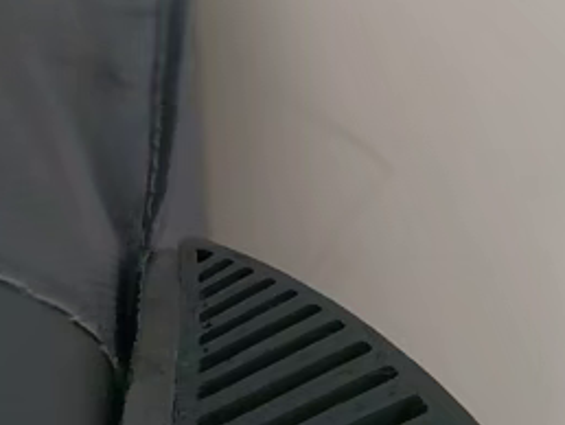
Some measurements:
Relative to the camera, the spot at [364, 161] sits at a depth of 23 cm.
The range from the camera to the spot at [550, 410] is 19 cm.
Of the spot at [561, 325] and the spot at [408, 90], nearest the camera position is the spot at [561, 325].
Looking through the camera, the spot at [515, 171] is about 21 cm away.
